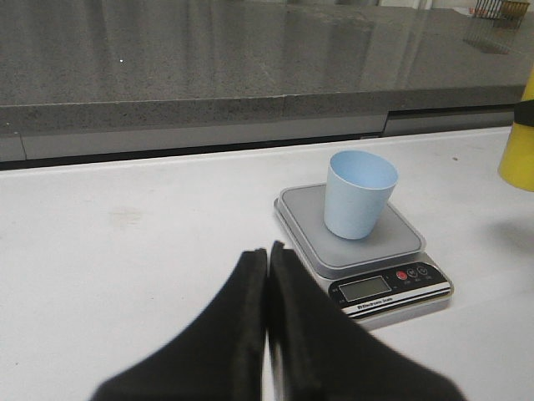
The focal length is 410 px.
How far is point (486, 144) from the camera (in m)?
0.784
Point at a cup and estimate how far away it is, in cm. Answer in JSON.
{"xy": [362, 179], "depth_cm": 47.7}
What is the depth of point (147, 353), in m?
0.372
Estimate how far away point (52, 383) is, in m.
0.343
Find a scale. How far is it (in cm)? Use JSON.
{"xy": [380, 277], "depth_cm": 44.9}
